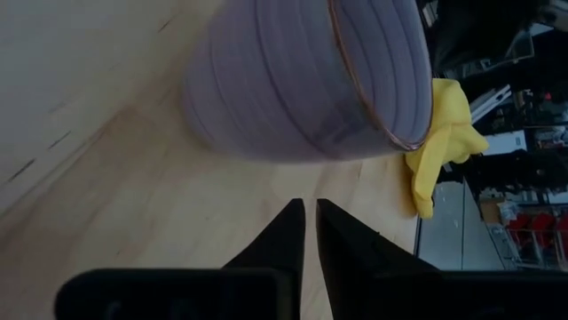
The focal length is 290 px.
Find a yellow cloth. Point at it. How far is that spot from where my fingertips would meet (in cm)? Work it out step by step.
Where the fingertips would meet: pixel (312, 213), depth ≈ 11.0 cm
Yellow cloth: pixel (454, 141), depth ≈ 36.1 cm
Forward = object depth - fingertip depth = 36.1 - 11.0 = 25.1 cm
Right of the fingertips ≈ 20.3 cm
Down from the fingertips ≈ -4.6 cm
Total distance = √(forward² + right² + down²) = √(25.1² + 20.3² + (-4.6)²) = 32.6 cm
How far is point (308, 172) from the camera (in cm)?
22.2
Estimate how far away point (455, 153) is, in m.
0.37
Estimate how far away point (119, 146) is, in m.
0.13
